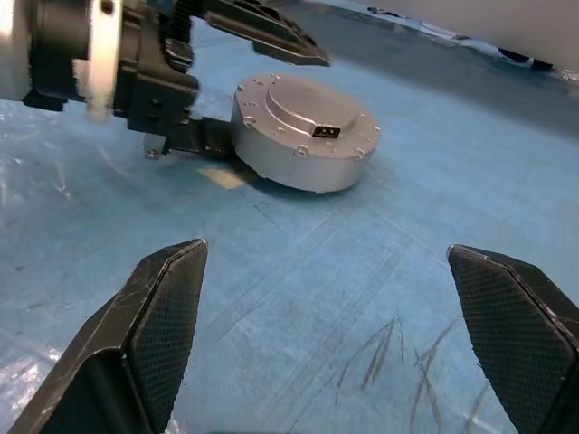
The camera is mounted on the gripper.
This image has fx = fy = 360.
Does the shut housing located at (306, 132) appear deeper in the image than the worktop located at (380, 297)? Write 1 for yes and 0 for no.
1
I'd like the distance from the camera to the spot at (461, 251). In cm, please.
9.7
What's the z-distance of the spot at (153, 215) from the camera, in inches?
7.5
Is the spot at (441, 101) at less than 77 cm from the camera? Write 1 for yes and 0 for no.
1
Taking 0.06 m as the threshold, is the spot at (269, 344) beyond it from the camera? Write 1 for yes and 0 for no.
1
